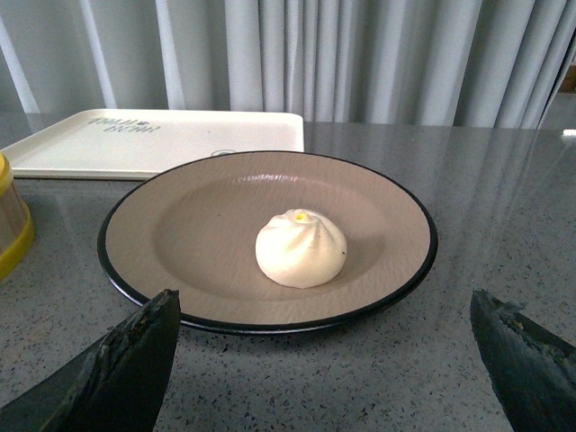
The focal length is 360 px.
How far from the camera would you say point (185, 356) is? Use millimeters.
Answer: Its depth is about 201 millimeters.
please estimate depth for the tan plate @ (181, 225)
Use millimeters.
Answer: 269 millimeters, roughly.
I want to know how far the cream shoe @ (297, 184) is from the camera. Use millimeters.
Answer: I don't see any cream shoe in this image.
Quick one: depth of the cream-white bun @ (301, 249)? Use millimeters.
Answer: The cream-white bun @ (301, 249) sits about 207 millimeters away.
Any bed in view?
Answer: no
